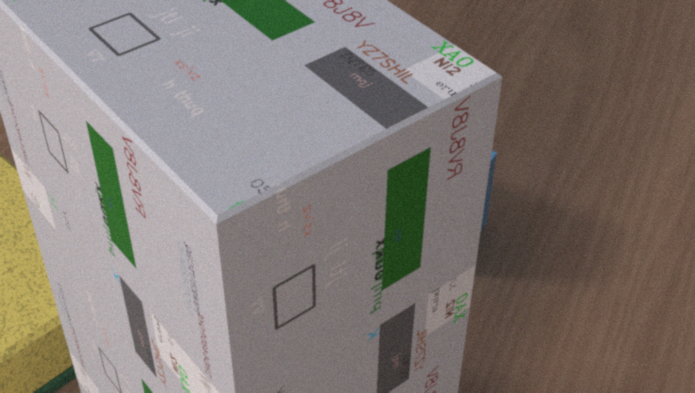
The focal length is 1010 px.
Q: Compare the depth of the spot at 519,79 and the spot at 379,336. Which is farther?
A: spot at 519,79
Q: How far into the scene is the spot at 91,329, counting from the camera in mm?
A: 253
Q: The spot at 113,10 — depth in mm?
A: 191
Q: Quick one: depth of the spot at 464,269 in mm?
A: 209
